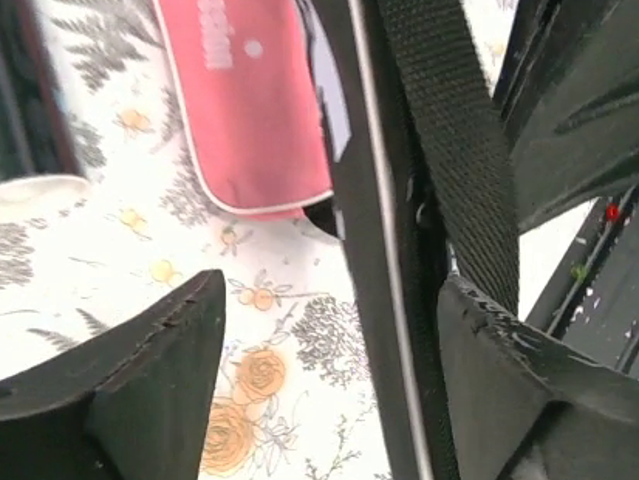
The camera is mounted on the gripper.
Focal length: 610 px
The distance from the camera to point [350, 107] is 168 millimeters.
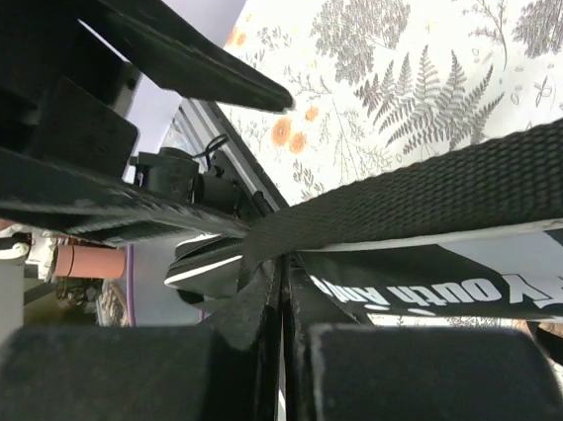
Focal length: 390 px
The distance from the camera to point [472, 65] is 325 millimeters.
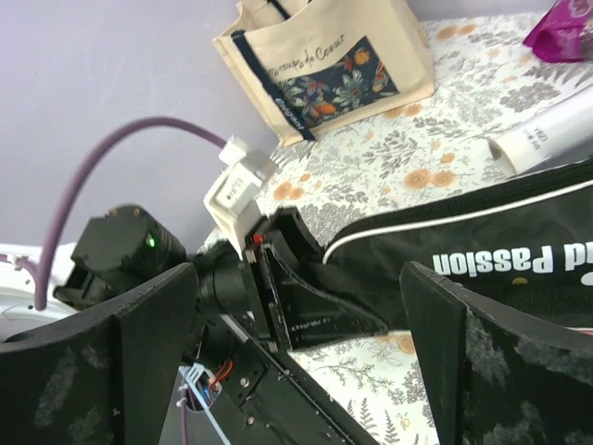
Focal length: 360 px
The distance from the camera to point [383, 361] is 459 millimeters.
